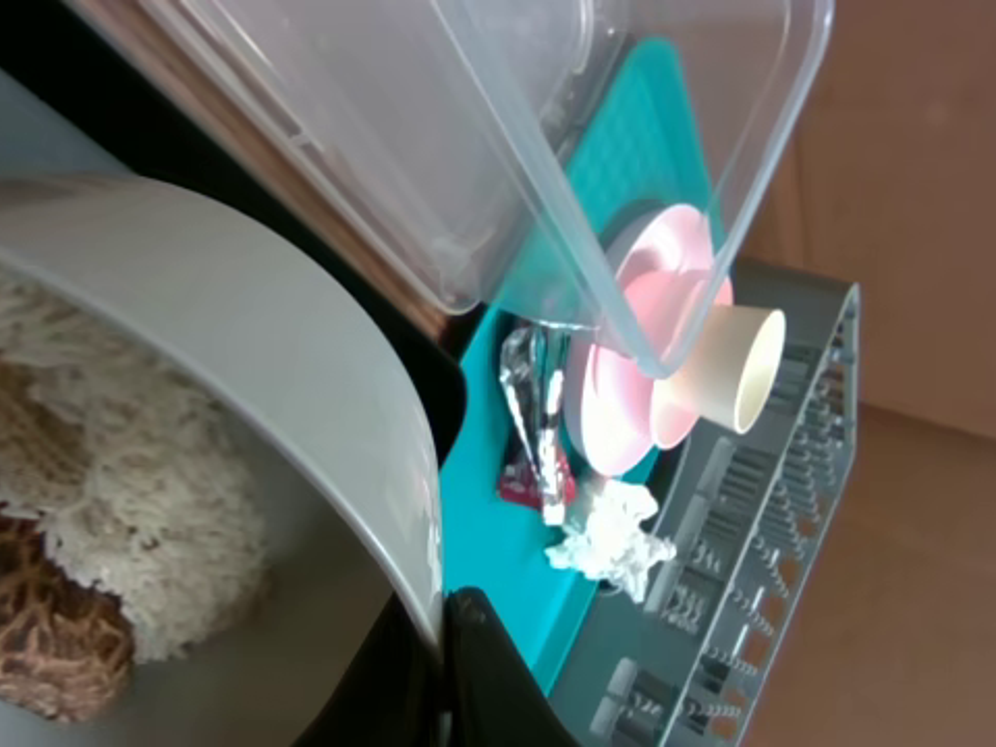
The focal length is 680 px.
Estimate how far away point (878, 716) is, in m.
0.949
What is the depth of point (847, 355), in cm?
65.8
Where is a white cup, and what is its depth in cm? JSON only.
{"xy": [721, 384], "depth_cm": 38.2}
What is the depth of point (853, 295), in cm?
54.9
